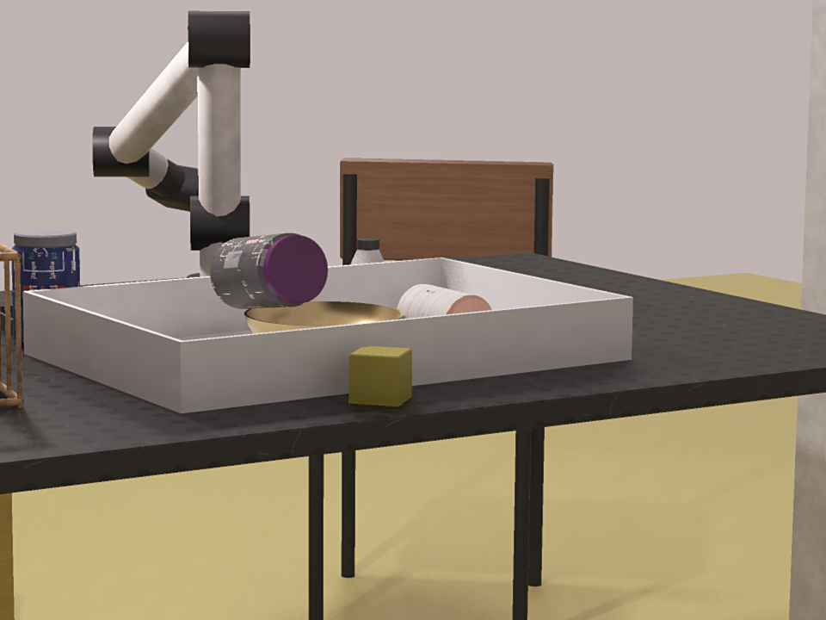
- Estimate the true distance between the jar located at [268, 271] and the block located at [380, 376]. Measure in m. Digits only.
= 0.25
- The block located at [380, 376] is how far from the camera, in m? Digits only.
= 2.25
- What's the distance to the jar located at [268, 271] from the camera position, in m? Digits only.
= 2.43
- What distance is the spot at [173, 189] from the camera at, in m? Digits only.
= 3.21
- Can you tell me whether the spot at [539, 313] or the spot at [345, 244] is closer to the camera?
= spot at [539, 313]
